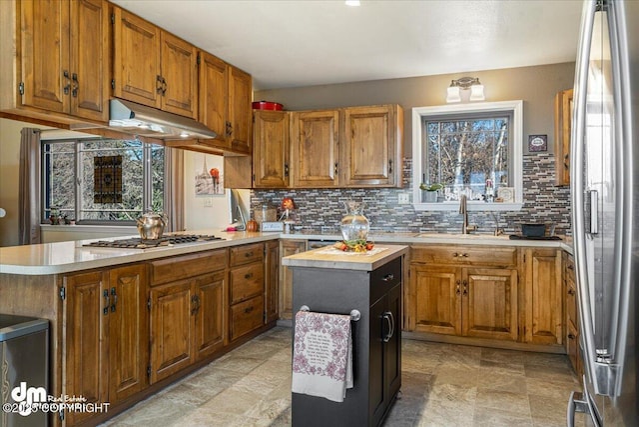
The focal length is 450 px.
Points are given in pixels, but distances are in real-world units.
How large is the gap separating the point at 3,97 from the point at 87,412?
169cm

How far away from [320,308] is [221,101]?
2579 millimetres

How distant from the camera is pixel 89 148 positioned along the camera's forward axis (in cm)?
646

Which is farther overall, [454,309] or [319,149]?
[319,149]

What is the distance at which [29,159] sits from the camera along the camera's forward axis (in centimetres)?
648

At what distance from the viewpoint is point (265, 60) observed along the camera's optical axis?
13.3ft

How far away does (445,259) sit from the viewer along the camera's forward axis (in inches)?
150

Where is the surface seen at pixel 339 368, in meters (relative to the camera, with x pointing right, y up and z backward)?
(0.09, -0.69, -1.98)

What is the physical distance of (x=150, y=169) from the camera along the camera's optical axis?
589 cm

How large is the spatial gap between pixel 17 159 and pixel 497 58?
6697 millimetres

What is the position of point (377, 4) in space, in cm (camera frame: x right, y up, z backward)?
(38, 137, -292)

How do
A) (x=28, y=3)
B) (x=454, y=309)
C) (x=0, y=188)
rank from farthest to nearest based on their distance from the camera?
1. (x=0, y=188)
2. (x=454, y=309)
3. (x=28, y=3)

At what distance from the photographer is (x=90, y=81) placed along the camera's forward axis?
278 centimetres

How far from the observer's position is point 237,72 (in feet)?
14.1

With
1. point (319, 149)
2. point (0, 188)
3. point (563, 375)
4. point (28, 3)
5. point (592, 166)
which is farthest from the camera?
point (0, 188)

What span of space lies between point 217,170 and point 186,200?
1.93 feet

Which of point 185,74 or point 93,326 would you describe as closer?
point 93,326

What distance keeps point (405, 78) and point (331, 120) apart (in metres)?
0.88

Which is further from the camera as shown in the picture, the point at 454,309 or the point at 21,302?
the point at 454,309

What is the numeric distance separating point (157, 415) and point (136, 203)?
13.6ft

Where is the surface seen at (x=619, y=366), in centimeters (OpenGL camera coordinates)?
(63, -32, -94)

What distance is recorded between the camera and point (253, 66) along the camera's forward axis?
13.9ft

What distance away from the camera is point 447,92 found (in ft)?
14.1
